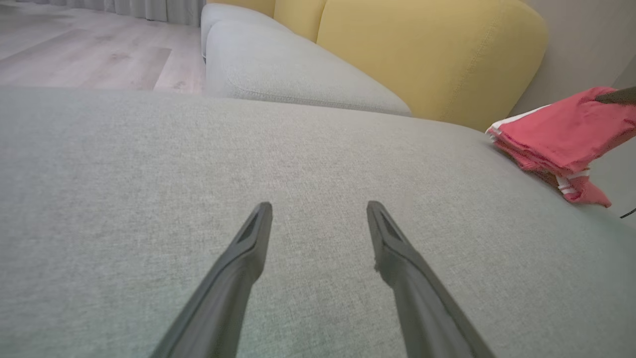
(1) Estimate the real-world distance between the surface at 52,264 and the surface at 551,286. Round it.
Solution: 35 cm.
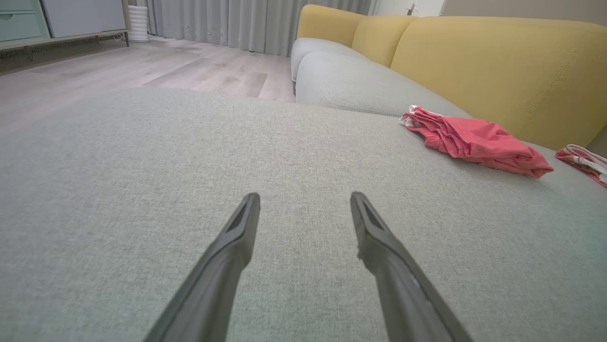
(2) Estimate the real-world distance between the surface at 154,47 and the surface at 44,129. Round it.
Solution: 299 cm.
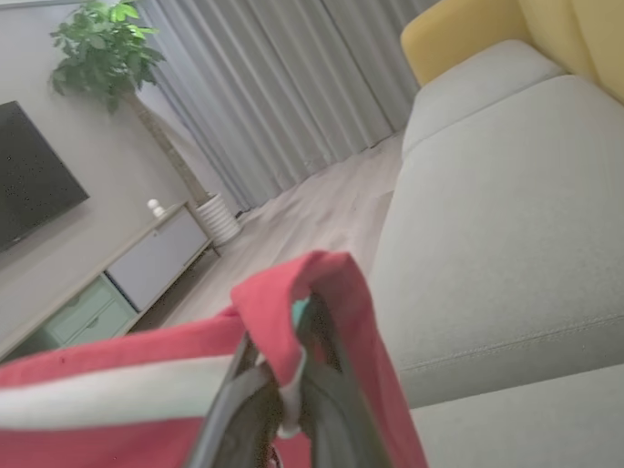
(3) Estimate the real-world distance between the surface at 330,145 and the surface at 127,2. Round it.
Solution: 199 cm.
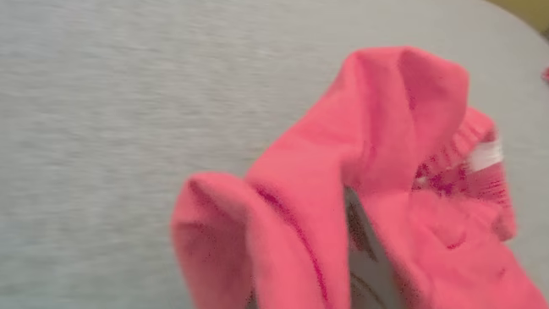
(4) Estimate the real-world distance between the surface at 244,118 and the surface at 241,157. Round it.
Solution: 2 cm.
